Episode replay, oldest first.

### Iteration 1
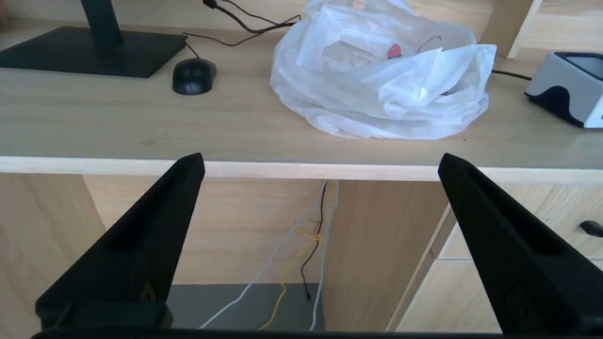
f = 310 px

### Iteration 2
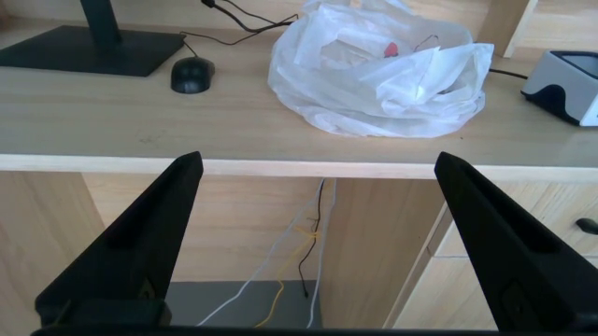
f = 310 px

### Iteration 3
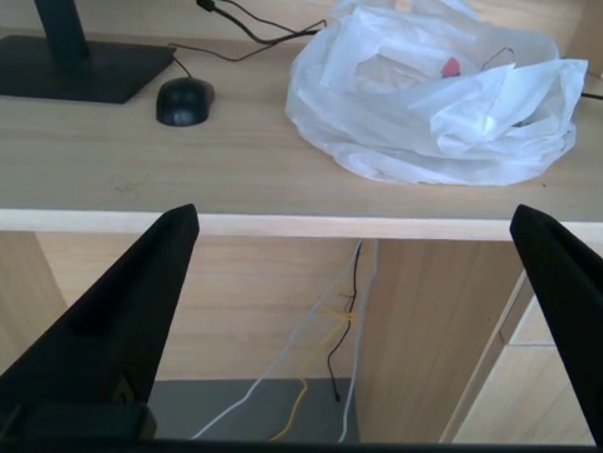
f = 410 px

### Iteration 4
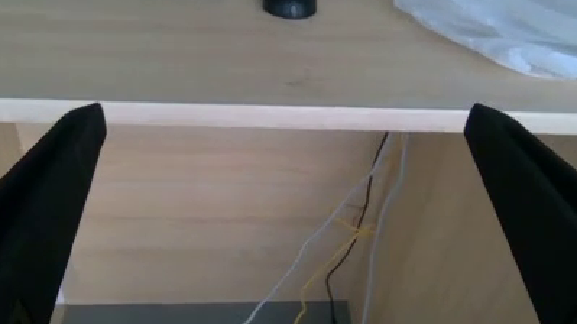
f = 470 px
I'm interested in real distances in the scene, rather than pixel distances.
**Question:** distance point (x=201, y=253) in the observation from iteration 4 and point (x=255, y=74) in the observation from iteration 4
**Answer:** Going straight from point (x=201, y=253) in the observation from iteration 4 to point (x=255, y=74) in the observation from iteration 4 covers 85.4 centimeters.


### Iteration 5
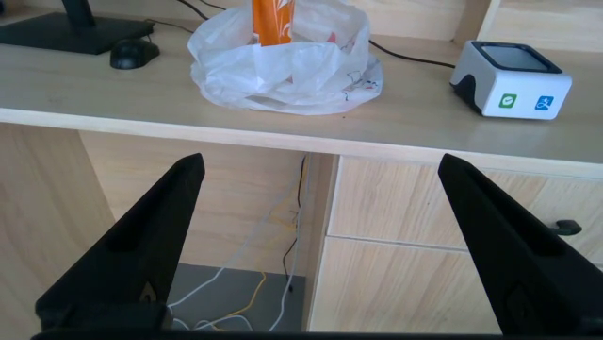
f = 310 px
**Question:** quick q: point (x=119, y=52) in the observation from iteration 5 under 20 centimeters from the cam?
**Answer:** no

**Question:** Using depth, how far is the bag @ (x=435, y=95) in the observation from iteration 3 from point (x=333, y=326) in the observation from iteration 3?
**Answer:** A string stretched from the bag @ (x=435, y=95) in the observation from iteration 3 to point (x=333, y=326) in the observation from iteration 3 would measure 88.9 centimeters.

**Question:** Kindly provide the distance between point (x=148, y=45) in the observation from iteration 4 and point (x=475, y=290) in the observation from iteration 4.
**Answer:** distance from point (x=148, y=45) in the observation from iteration 4 to point (x=475, y=290) in the observation from iteration 4 is roughly 59.8 centimeters

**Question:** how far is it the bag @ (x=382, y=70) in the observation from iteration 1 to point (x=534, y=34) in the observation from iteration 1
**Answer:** Straight-line distance, the bag @ (x=382, y=70) in the observation from iteration 1 to point (x=534, y=34) in the observation from iteration 1: 68.3 centimeters.

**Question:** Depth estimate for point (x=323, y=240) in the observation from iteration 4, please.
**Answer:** The distance between the camera and point (x=323, y=240) in the observation from iteration 4 comes out to 112.6 centimeters.

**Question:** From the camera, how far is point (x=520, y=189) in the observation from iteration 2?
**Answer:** Relative to the camera, point (x=520, y=189) in the observation from iteration 2 sits at a depth of 34.3 centimeters.

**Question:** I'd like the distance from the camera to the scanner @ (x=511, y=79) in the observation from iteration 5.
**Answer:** The distance from the camera to the scanner @ (x=511, y=79) in the observation from iteration 5 is 37.0 centimeters.

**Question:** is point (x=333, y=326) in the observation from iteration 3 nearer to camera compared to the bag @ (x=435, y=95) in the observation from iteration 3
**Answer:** no

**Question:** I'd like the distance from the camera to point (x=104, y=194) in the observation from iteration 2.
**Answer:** From where the picture was taken, point (x=104, y=194) in the observation from iteration 2 is about 92.3 centimeters away.

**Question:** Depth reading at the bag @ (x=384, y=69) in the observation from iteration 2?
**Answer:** Relative to the camera, the bag @ (x=384, y=69) in the observation from iteration 2 sits at a depth of 30.9 centimeters.

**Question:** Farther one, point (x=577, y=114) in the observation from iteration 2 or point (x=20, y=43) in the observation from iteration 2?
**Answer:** For point (x=577, y=114) in the observation from iteration 2 versus point (x=20, y=43) in the observation from iteration 2, the deeper object is point (x=20, y=43) in the observation from iteration 2.

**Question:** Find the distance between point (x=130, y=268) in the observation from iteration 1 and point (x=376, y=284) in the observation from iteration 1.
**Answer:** The real-world distance between point (x=130, y=268) in the observation from iteration 1 and point (x=376, y=284) in the observation from iteration 1 is approximately 59.8 centimeters.

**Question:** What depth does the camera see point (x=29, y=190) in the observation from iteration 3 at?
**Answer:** The range from the camera to point (x=29, y=190) in the observation from iteration 3 is 31.5 centimeters.

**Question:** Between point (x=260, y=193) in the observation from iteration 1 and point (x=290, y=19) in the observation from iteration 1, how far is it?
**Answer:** From point (x=290, y=19) in the observation from iteration 1 to point (x=260, y=193) in the observation from iteration 1 it is 49.0 centimeters.

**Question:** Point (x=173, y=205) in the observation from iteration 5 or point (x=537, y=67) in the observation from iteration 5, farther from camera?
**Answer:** Between point (x=173, y=205) in the observation from iteration 5 and point (x=537, y=67) in the observation from iteration 5, the more distant from the lens is point (x=537, y=67) in the observation from iteration 5.

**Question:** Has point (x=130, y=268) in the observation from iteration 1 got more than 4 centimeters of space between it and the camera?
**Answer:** yes

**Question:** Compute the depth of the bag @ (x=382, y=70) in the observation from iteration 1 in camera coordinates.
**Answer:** By my estimate, the bag @ (x=382, y=70) in the observation from iteration 1 is 31.3 centimeters from the camera.

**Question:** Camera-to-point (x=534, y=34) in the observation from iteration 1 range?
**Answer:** From the lens, point (x=534, y=34) in the observation from iteration 1 is about 73.9 centimeters away.

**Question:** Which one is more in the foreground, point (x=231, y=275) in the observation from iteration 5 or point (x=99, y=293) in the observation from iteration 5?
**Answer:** Between point (x=231, y=275) in the observation from iteration 5 and point (x=99, y=293) in the observation from iteration 5, the one that comes first in depth is point (x=99, y=293) in the observation from iteration 5.

